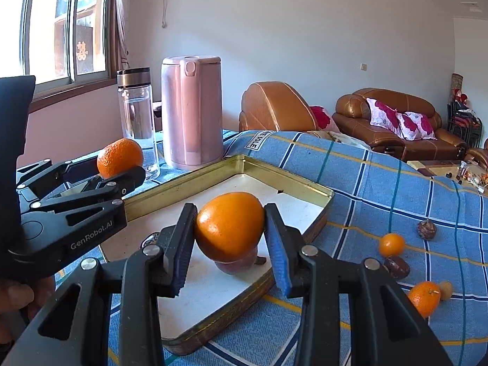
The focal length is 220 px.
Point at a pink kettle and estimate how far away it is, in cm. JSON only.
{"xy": [191, 80], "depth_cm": 32.0}
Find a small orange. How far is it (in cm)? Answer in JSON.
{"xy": [392, 243], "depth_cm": 20.1}
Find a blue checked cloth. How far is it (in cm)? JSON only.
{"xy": [382, 196], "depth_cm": 30.8}
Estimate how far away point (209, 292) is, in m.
0.19
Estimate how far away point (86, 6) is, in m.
1.33
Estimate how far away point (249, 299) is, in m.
0.16
